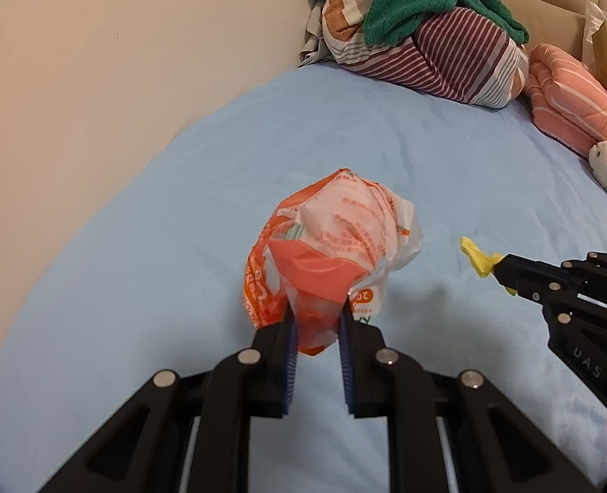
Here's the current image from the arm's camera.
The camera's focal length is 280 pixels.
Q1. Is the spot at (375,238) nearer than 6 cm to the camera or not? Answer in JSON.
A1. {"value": false}

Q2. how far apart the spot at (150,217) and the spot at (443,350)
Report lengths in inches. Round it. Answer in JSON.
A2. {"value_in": 14}

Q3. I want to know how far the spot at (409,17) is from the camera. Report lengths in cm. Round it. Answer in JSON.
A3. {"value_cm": 40}

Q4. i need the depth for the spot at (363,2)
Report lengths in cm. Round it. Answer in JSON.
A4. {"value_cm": 44}

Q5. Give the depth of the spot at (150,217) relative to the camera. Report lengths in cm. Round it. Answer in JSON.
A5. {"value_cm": 32}

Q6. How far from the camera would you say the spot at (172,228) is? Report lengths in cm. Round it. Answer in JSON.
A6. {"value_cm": 31}

